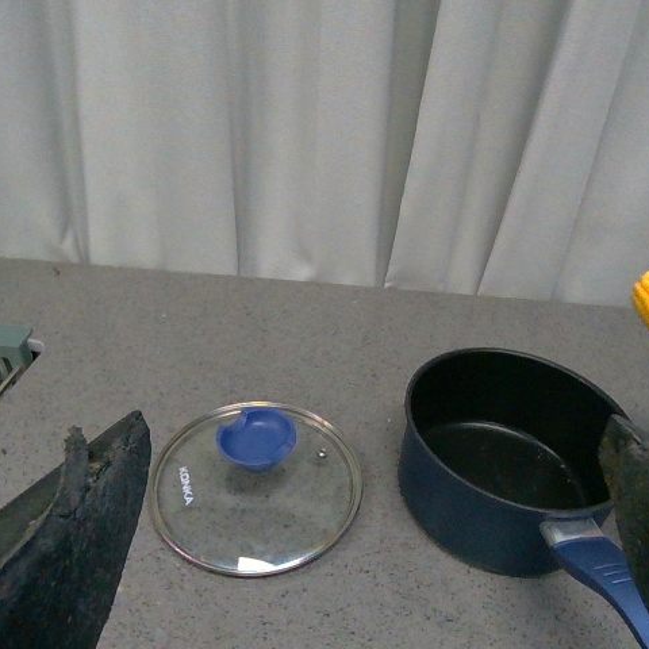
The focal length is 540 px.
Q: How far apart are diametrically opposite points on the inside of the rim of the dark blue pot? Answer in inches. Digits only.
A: 6.3
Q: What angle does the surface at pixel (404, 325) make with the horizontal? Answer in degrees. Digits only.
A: 0
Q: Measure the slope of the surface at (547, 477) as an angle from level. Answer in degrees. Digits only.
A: 2
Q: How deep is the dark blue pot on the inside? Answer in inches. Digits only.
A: 3.2
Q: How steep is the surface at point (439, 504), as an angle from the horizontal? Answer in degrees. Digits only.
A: 85
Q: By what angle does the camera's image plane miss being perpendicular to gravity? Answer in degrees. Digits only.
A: 57
